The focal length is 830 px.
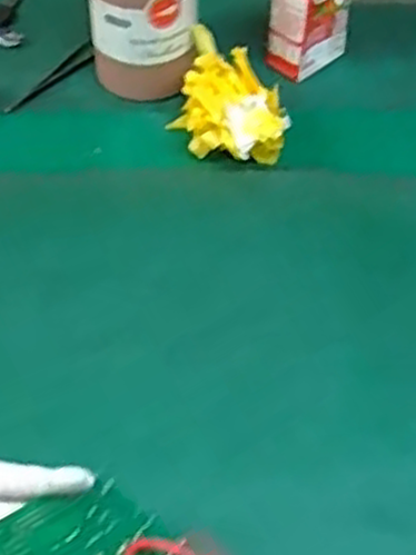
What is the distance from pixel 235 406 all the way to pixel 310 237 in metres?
0.153

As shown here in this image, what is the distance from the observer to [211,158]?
0.673m

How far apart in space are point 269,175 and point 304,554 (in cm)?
31.1

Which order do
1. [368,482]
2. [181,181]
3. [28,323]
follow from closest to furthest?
[368,482] → [28,323] → [181,181]

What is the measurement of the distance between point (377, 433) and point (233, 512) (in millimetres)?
105

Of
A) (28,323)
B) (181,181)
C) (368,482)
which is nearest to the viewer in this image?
(368,482)

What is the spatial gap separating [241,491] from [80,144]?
13.14 inches

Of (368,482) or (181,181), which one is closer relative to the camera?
(368,482)

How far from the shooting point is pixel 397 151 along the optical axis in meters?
0.686

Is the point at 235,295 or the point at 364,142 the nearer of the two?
the point at 235,295

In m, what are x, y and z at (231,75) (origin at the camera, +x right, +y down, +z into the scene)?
(0.020, -0.171, 0.702)

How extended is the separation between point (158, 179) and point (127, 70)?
0.121 metres

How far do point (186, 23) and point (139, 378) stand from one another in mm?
308

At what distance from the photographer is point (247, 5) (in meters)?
1.007

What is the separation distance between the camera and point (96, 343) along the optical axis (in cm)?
56.8

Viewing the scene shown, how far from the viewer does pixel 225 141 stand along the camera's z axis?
2.158 feet

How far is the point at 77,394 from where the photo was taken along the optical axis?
1.786 feet

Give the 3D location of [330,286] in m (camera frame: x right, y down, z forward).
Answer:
(0.089, 0.006, 0.600)

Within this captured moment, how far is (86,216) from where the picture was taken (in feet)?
2.099

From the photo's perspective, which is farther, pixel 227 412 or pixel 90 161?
pixel 90 161

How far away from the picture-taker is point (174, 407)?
1.780 ft

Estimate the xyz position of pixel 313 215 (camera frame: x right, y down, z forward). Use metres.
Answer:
(0.081, -0.048, 0.640)

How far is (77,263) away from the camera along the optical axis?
0.606 meters
